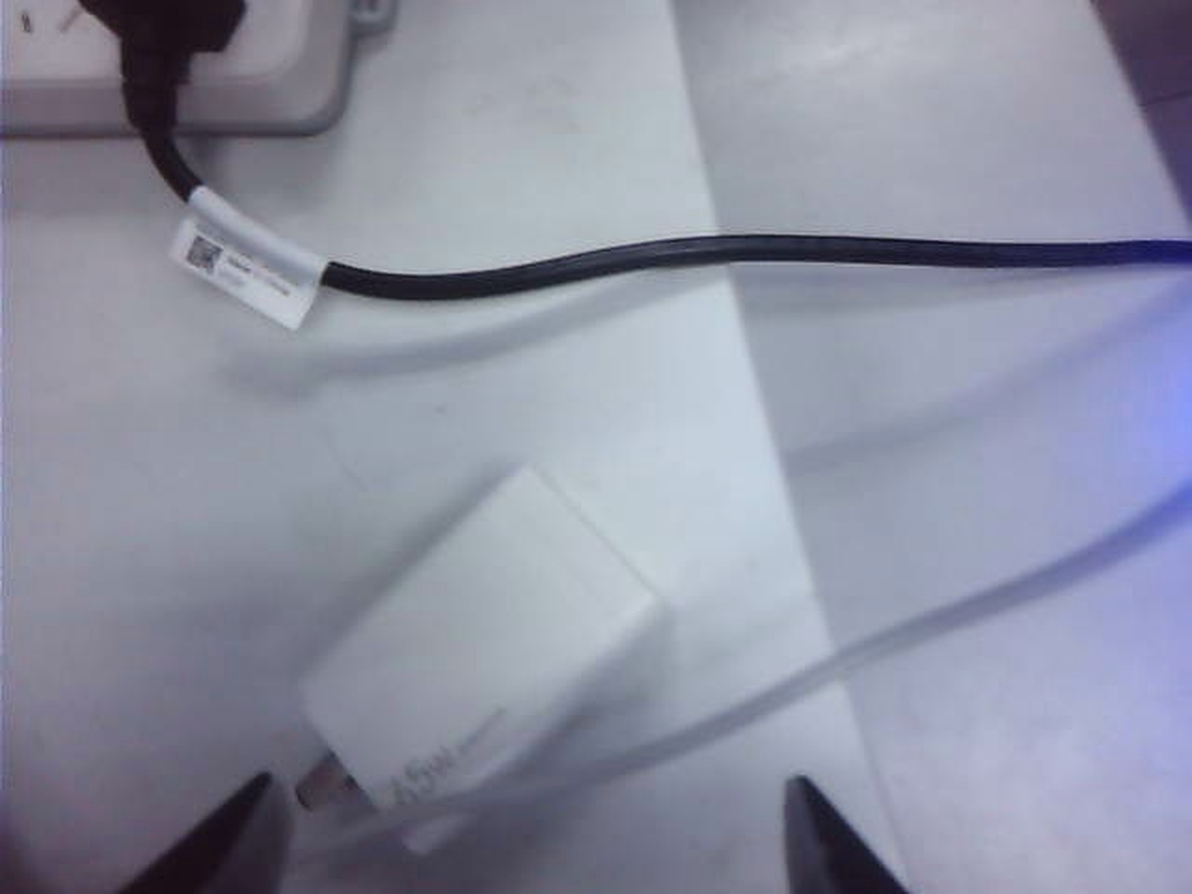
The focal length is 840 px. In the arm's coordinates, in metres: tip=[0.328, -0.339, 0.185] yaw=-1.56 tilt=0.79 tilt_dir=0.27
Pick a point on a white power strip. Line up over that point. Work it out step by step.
White power strip: at (280, 82)
Where the gripper would land: (673, 729)
Gap right in the image ≈ -0.096 m
Gap up in the image ≈ 0.153 m
Image right, in the arm's axes = (cos(yaw), sin(yaw)) = (cos(-1.56), sin(-1.56)) = (0.011, -1.000)
Image up, in the arm's axes = (-sin(yaw), cos(yaw)) = (1.000, 0.011)
Move = gap right · image right + gap up · image up = -0.096 · (0.011, -1.000) + 0.153 · (1.000, 0.011) = (0.152, 0.098) m
Goal = tip + move = (0.328, -0.339) + (0.152, 0.098) = (0.480, -0.241) m
Distance to move = √(0.152² + 0.098²) = 0.181 m
Lined up to begin with (within 0.02 m)? 0.181 ≥ 0.02, so no
